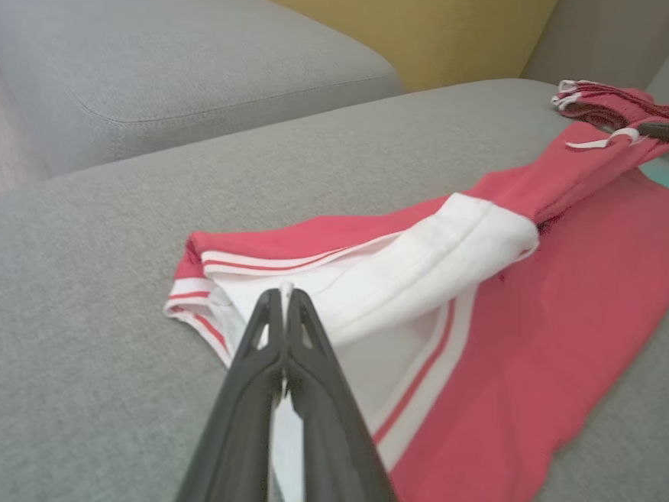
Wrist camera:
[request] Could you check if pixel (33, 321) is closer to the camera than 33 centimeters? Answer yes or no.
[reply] Yes
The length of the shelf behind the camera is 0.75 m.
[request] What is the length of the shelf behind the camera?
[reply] The shelf behind the camera is 0.75 m long.
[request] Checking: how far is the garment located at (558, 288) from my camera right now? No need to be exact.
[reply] About 24 centimeters from the camera.
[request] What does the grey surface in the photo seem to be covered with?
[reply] It seems to be covered with woven fabric.
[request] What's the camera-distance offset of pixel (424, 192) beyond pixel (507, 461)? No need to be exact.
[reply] 14 centimeters.
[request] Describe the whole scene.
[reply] A red and white garment with striped trim lies spread out on a grey sofa, with a dark gripper reaching over it from the bottom of the photo. Another dark tool tip is at the right edge by the red cloth, near a bunched or folded red and white item. A grey cushion and a yellow surface are in the background.
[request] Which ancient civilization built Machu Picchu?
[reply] The Inca
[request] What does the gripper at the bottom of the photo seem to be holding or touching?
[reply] The white part of some cloth
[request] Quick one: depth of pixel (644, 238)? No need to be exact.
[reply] Looks like 30 centimeters.
